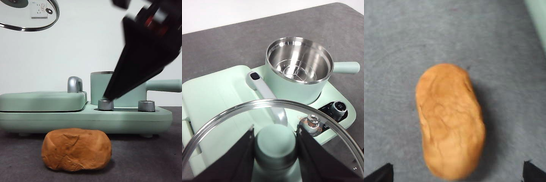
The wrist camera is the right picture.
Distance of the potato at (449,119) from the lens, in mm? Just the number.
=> 180
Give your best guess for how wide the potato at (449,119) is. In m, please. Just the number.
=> 0.046
